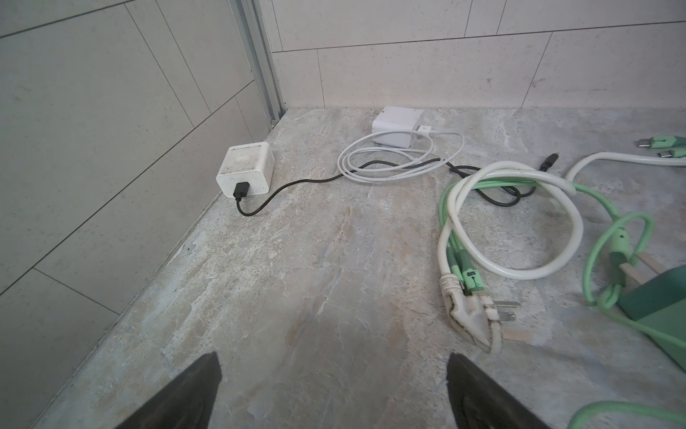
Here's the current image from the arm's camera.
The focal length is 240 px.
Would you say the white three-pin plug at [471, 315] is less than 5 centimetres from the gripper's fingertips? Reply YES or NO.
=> NO
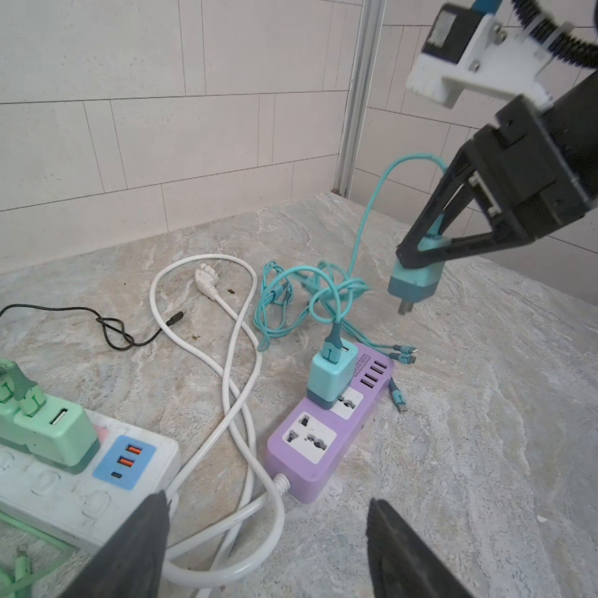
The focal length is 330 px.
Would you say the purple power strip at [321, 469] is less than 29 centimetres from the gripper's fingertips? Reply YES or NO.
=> YES
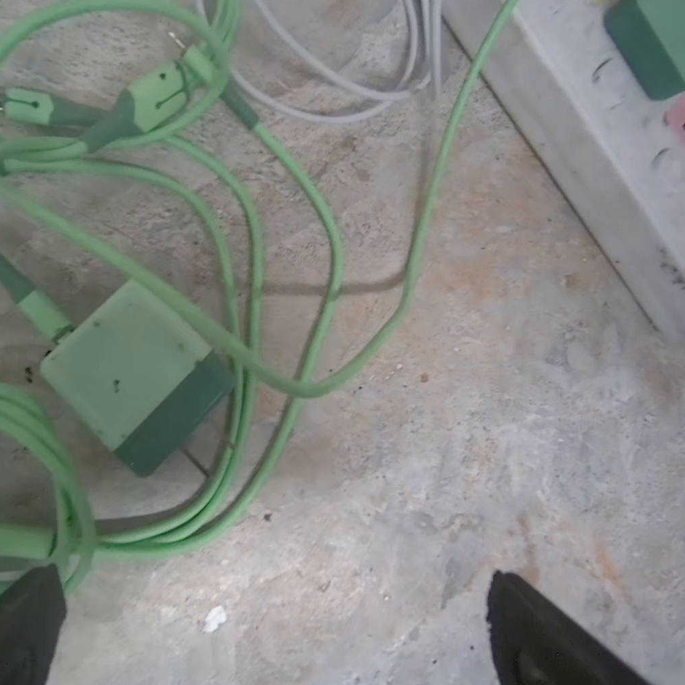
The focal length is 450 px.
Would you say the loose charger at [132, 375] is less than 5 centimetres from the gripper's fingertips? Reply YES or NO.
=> NO
